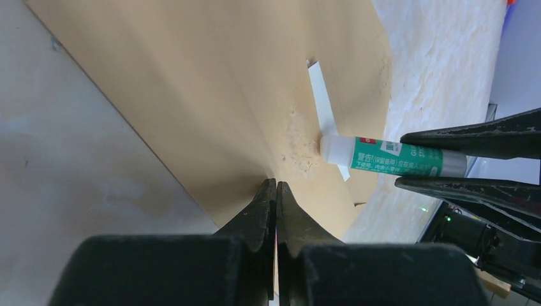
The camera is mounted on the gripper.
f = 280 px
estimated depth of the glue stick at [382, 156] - 15 centimetres
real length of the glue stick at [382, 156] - 8 centimetres
